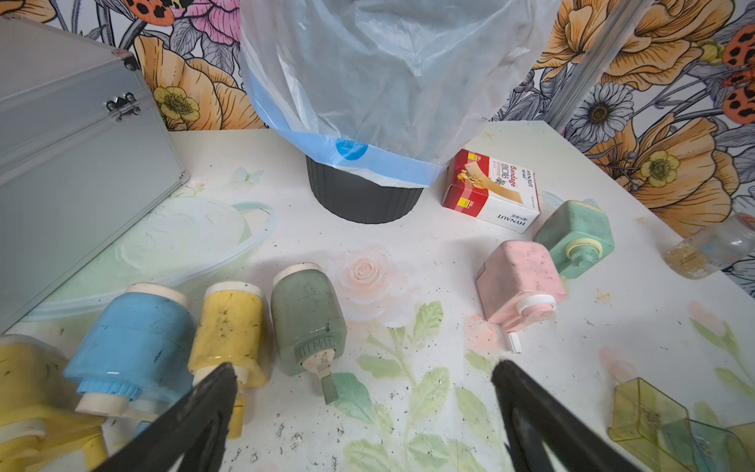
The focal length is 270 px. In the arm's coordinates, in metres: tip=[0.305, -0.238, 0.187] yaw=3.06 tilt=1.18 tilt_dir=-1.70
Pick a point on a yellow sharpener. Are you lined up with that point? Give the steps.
Yellow sharpener: pixel (56, 425)
Where the gripper would land if it went straight down: (344, 433)
Error right in the picture ≈ -0.189 m
Error up in the picture ≈ -0.002 m
Picture right, in the arm's axes = (cos(yaw), sin(yaw)) = (cos(3.06), sin(3.06)) = (-0.997, 0.082)
Picture up, in the arm's axes = (-sin(yaw), cos(yaw)) = (-0.082, -0.997)
Move = error right · picture right + error up · picture up = -0.189 · (-0.997, 0.082) + (-0.002) · (-0.082, -0.997) = (0.189, -0.014) m
New position = tip + move = (0.305, -0.238) + (0.189, -0.014) = (0.494, -0.252) m
Distance to move = √(0.189² + (-0.014)²) = 0.190 m
Lined up (within 0.02 m)? 0.190 ≥ 0.02, so no
